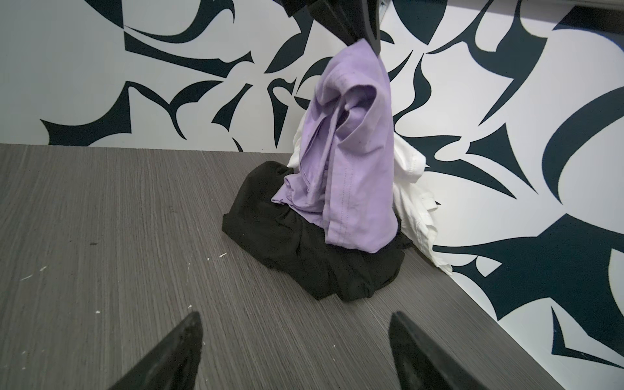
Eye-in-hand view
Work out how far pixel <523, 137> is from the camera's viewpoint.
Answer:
Roughly 339 mm from the viewpoint.
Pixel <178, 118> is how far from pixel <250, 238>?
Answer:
My estimate is 318 mm.
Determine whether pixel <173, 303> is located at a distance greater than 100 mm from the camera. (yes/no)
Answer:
Yes
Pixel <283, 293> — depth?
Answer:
264 mm from the camera.
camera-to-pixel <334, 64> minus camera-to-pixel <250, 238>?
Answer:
-90 mm, approximately.
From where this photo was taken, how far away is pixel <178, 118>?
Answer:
The camera is 446 mm from pixel <178, 118>.
